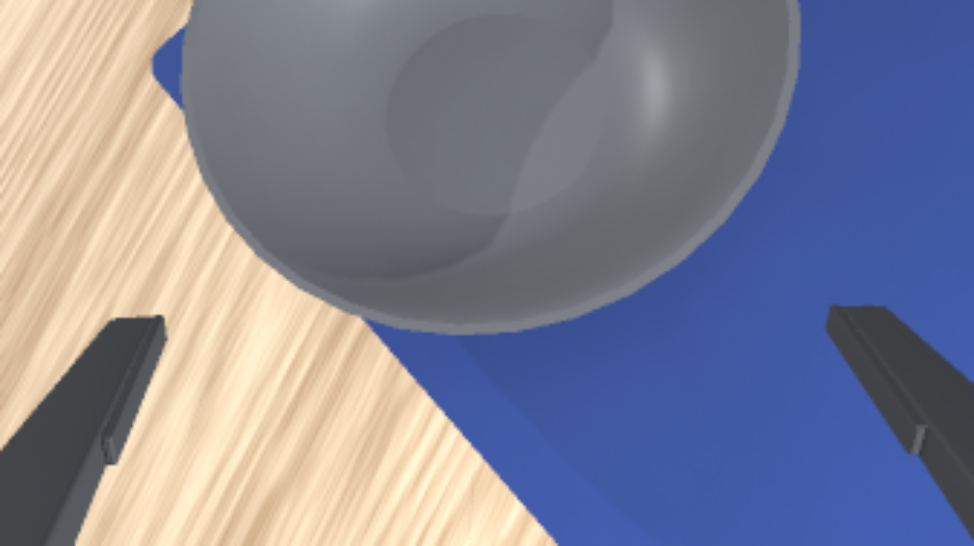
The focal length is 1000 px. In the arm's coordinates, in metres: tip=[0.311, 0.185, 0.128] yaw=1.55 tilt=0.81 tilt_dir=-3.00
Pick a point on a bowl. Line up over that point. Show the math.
Bowl: pixel (489, 56)
Spot straight below the gripper: (551, 446)
Gap right in the picture ≈ -0.015 m
Gap up in the picture ≈ 0.139 m
Picture right, in the arm's axes = (cos(yaw), sin(yaw)) = (cos(1.55), sin(1.55)) = (0.021, 1.000)
Picture up, in the arm's axes = (-sin(yaw), cos(yaw)) = (-1.000, 0.021)
Move = gap right * picture right + gap up * picture up = -0.015 * (0.021, 1.000) + 0.139 * (-1.000, 0.021) = (-0.139, -0.012) m
Target = tip + move = (0.311, 0.185) + (-0.139, -0.012) = (0.172, 0.173) m
Length of the move = sqrt((-0.139)^2 + (-0.012)^2) = 0.140 m
Lined up already (within 0.02 m)? 0.140 >= 0.02, so no
